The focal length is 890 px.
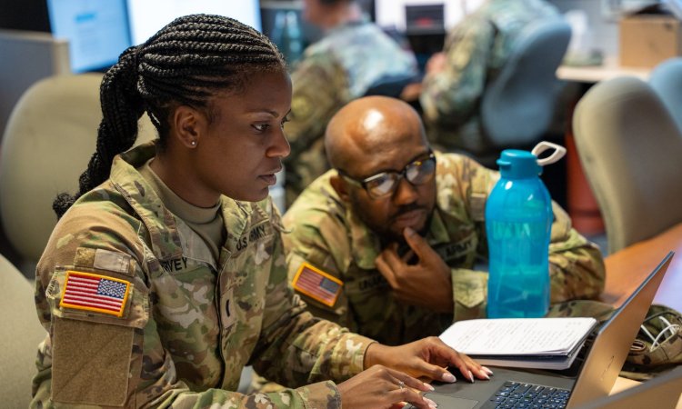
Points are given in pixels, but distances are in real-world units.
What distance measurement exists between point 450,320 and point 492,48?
226cm

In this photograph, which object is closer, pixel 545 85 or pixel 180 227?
pixel 180 227

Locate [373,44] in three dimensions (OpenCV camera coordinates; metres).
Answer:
(0.14, -0.68, 3.82)

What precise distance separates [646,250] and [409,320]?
26.3 inches

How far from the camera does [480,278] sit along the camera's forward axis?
1753 millimetres

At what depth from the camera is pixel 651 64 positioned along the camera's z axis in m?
4.26

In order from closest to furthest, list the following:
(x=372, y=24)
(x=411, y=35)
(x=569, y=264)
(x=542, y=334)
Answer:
(x=542, y=334) → (x=569, y=264) → (x=372, y=24) → (x=411, y=35)

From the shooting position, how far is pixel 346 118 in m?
1.82

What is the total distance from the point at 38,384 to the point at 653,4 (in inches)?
147

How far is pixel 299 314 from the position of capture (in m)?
1.56

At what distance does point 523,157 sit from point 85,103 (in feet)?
3.38

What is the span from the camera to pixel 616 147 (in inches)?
86.1

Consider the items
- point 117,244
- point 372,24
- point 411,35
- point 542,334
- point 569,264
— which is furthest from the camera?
point 411,35

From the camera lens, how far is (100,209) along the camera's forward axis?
121 cm

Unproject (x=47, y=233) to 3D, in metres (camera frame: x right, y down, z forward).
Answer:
(-0.68, 0.07, 2.08)

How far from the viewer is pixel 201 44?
4.06 feet

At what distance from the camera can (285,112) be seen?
50.6 inches

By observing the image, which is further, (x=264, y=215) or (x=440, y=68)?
(x=440, y=68)

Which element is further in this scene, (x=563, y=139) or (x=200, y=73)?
(x=563, y=139)

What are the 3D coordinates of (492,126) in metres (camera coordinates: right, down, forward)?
(0.67, -0.35, 3.96)

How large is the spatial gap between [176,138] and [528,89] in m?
2.96

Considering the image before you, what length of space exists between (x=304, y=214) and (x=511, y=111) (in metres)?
2.38

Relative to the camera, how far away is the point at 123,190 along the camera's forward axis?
1243mm
